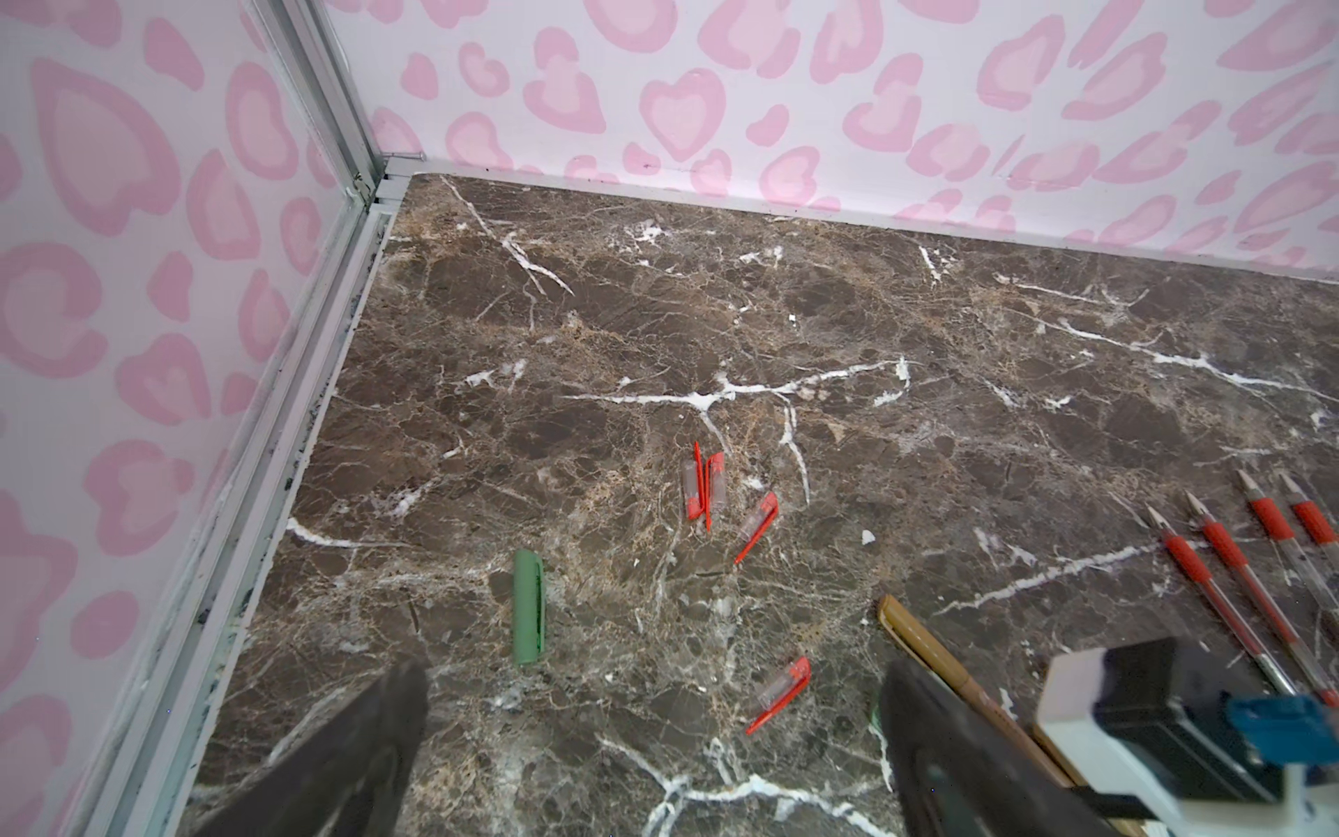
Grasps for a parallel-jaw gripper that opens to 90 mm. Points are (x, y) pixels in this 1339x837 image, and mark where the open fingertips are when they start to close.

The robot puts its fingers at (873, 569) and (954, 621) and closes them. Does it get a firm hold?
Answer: No

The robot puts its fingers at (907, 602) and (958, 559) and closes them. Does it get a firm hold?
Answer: No

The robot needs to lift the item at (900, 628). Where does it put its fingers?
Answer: [[861, 565], [934, 693]]

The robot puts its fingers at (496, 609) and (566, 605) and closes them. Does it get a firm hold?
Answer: Yes

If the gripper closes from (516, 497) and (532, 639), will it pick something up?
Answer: No

